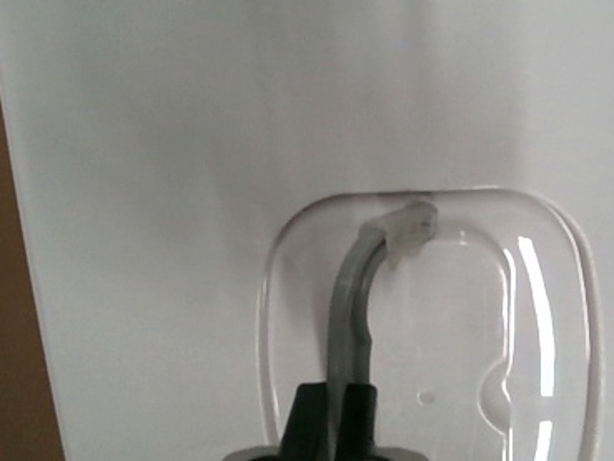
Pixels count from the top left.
Operator: Ranking the surface at <293, 220> and the thin handle seen at <360, 292> by distance from the camera, which comes out farther? Answer in a sentence.
Robot: In terms of distance to the camera, between the surface at <293, 220> and the thin handle seen at <360, 292> the larger belongs to the surface at <293, 220>.
Operator: Ranking the surface at <2, 385> and the surface at <604, 268> by distance from the camera, which comes out farther? Answer in a sentence.
Robot: In terms of distance to the camera, between the surface at <2, 385> and the surface at <604, 268> the larger belongs to the surface at <2, 385>.
Operator: Ranking the surface at <583, 117> and the surface at <162, 455> by distance from the camera, which comes out farther? Answer in a sentence.
Robot: In terms of distance to the camera, between the surface at <583, 117> and the surface at <162, 455> the larger belongs to the surface at <162, 455>.
